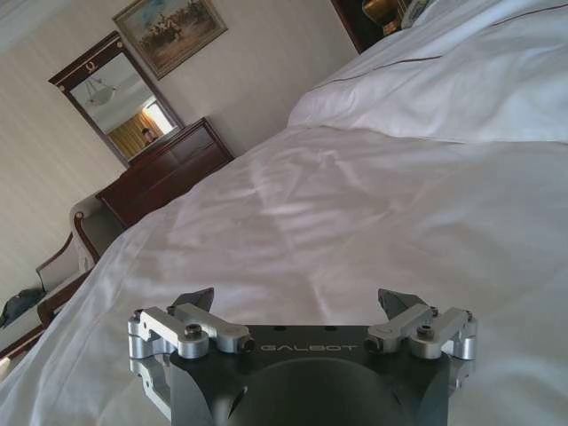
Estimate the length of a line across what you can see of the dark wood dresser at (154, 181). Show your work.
True size ≈ 114.6 cm
Edges: (112, 211), (218, 137)
Size in the image = √((218 − 112)² + (211 − 137)²) = 129 px
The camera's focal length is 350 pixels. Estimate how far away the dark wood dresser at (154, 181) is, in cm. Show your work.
Distance from the camera = focal length × true size / size in the image = 350 × 114.6 / 129 = 310.9 cm
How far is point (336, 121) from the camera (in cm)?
95.0
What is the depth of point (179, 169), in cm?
303.3
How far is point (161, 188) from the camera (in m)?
3.058
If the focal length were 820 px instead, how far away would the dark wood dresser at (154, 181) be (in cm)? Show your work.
Distance from the camera = focal length × true size / size in the image = 820 × 114.6 / 129 = 728.5 cm
